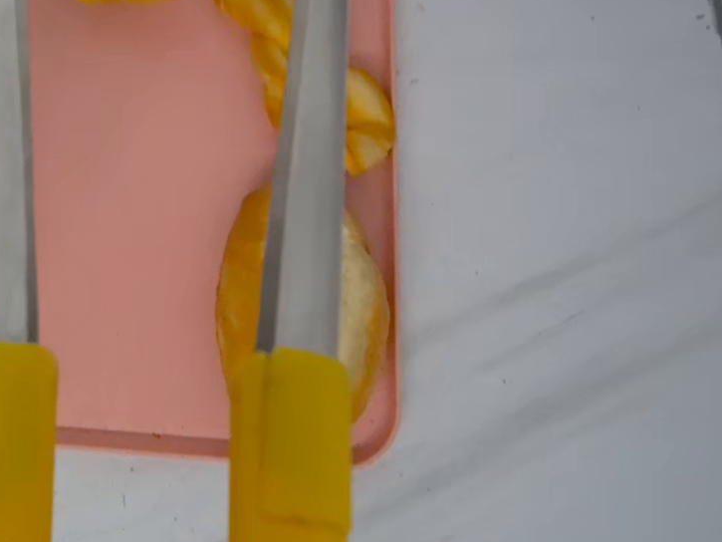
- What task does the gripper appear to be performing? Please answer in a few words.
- Handling bread on a tray
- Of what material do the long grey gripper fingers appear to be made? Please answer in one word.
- Metal
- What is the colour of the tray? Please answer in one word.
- Pink
- Report the point-to-point distance between the pink tray at pixel <138, 159> and the spot at pixel <368, 296>.
- 6.8 inches
- Is the spot at <627, 86> nearer than 10 inches to the camera or not? Reply YES or NO.
- NO
- Please estimate how far the spot at <674, 500> lies from the spot at <653, 373>.
- 2.5 inches
- Is the gap between the camera and the pink tray at pixel <138, 159> smaller than 8 inches? Reply YES or NO.
- NO
